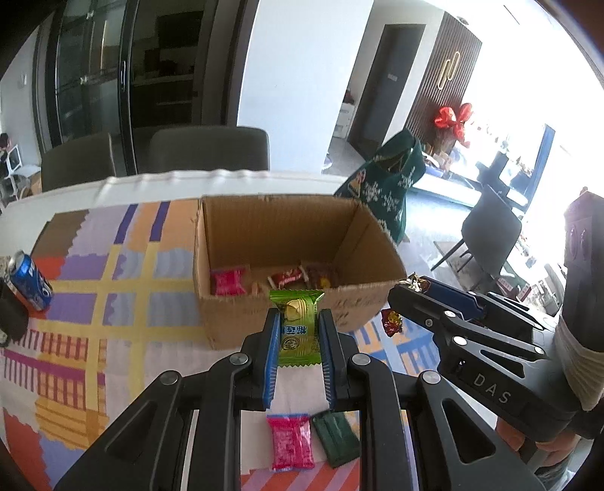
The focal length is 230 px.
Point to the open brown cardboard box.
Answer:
[242,314]

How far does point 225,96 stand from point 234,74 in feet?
0.58

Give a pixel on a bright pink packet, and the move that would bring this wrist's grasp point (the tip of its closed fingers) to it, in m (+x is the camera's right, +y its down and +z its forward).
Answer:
(291, 442), offset (-0.010, 0.192, 0.086)

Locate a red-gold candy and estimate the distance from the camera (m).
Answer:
(393, 321), 0.154 m

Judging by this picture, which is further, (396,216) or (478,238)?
(478,238)

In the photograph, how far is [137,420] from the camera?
0.139 feet

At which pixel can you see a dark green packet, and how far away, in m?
[337,438], 0.231 m

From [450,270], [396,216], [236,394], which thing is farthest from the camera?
[450,270]

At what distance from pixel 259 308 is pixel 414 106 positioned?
2662mm

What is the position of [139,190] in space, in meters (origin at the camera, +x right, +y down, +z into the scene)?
(-0.419, -0.175, 0.486)

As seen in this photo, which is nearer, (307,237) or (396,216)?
(307,237)

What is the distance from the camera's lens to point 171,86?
6.764ft

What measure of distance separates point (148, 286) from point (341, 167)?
259.4cm

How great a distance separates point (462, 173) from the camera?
2.60 meters

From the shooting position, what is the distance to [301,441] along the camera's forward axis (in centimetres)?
21.9

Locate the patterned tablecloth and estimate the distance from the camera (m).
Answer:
[125, 302], 0.296 m

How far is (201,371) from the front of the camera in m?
0.27

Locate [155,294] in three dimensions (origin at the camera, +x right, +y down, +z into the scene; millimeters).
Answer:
(-234, 61, 323)

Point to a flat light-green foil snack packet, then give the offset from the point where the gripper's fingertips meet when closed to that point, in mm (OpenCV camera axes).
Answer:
[297,325], offset (-1, 0, -16)

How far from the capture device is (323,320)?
11.0 cm

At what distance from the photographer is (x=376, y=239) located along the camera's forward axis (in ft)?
1.03

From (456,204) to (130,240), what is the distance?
11.817 ft

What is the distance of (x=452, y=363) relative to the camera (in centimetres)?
8.3
